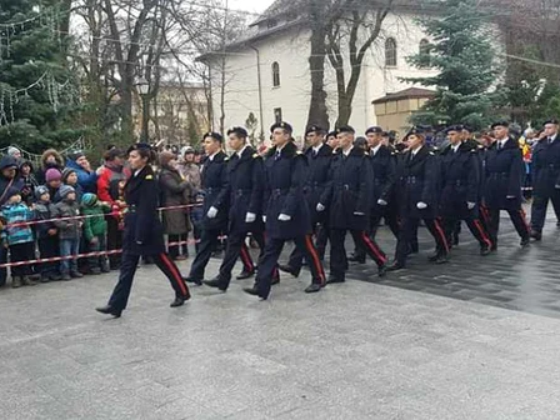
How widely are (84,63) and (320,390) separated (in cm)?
1949

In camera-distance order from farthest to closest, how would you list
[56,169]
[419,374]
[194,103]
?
[194,103], [56,169], [419,374]

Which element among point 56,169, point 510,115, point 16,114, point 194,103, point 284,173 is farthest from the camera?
point 194,103

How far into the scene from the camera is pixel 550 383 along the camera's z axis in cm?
465

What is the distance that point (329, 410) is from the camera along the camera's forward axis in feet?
14.2

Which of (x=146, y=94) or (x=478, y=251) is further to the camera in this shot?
(x=146, y=94)

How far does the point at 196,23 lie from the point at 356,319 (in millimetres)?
17288

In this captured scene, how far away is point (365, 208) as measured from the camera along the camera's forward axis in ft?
28.0

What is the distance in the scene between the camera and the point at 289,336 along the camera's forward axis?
6071 millimetres

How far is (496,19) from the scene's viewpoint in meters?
31.3

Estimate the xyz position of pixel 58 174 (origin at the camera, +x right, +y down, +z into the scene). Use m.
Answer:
(-3.29, -0.53, 9.92)

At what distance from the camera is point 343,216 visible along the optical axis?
8.50m

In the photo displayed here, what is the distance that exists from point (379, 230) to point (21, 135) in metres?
7.28

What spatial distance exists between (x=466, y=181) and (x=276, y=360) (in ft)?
19.0

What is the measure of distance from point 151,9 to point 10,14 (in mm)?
9539

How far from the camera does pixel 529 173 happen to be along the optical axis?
17.1 m

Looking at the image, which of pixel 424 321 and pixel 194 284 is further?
pixel 194 284

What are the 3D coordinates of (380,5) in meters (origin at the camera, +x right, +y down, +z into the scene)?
(4.19, -8.50, 27.99)

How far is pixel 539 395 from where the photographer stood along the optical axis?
14.6 ft

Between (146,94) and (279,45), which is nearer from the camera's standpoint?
(146,94)

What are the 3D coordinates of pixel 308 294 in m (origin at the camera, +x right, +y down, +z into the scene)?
(0.33, 1.00, 7.93)

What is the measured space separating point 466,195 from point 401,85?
33160 mm

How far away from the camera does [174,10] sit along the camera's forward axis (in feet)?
69.0
